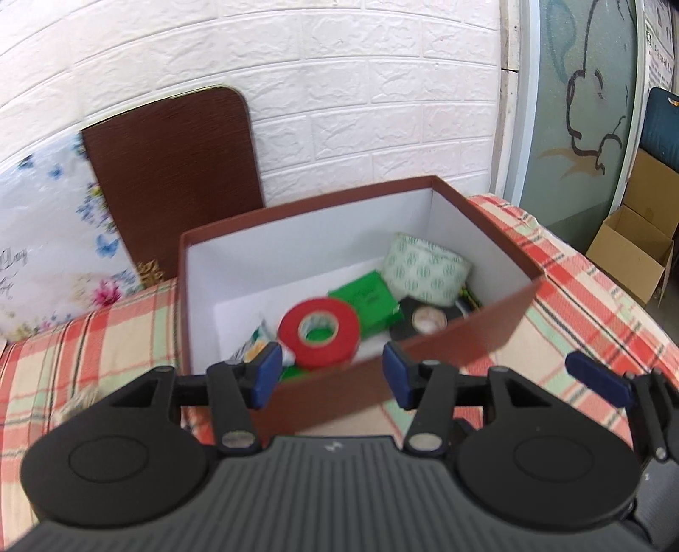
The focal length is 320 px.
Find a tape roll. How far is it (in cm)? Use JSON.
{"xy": [418, 269], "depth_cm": 28.1}
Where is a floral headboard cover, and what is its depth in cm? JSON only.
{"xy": [67, 263], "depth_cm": 32.5}
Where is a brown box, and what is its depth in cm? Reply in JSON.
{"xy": [248, 265], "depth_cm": 32.9}
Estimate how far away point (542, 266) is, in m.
0.364
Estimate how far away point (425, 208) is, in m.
0.359
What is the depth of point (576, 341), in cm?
27.1
